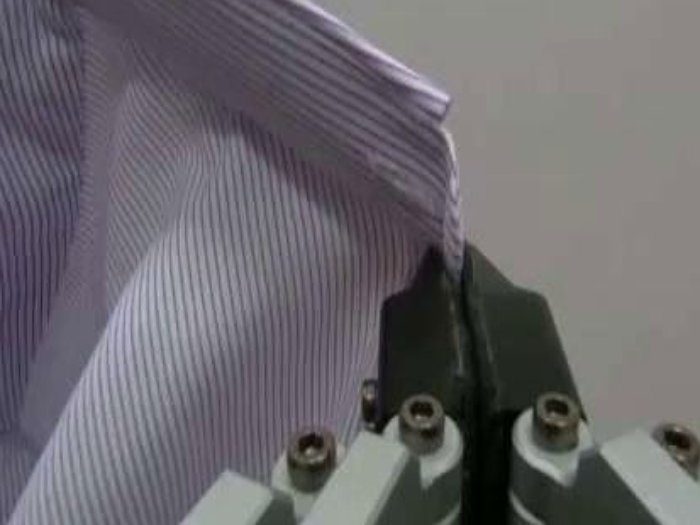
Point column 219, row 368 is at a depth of 16 centimeters.
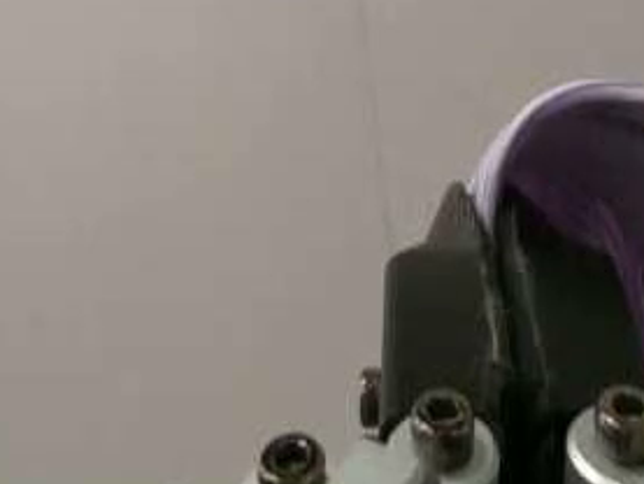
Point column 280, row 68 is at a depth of 75 centimeters.
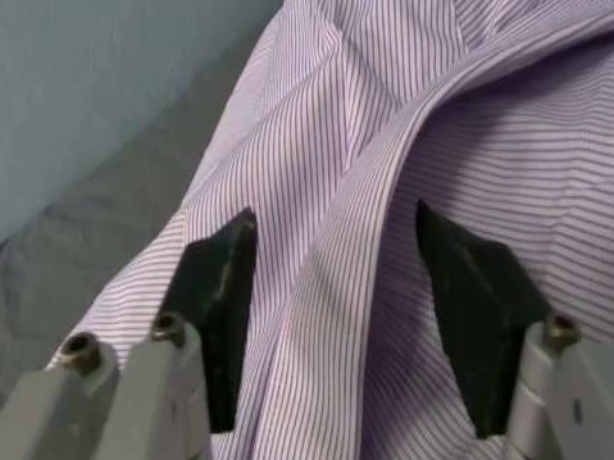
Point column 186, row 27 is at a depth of 44 centimeters.
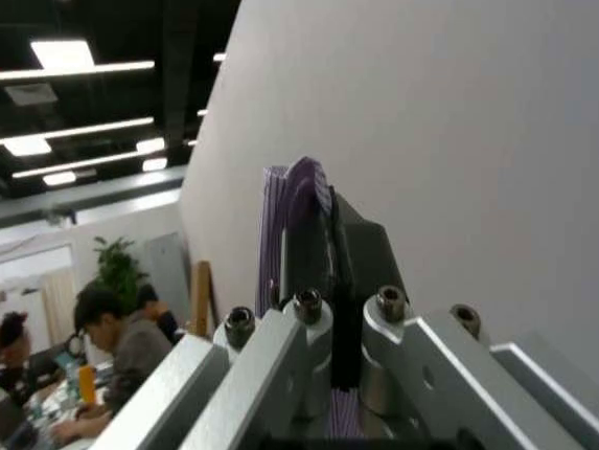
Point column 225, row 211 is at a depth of 259 centimeters.
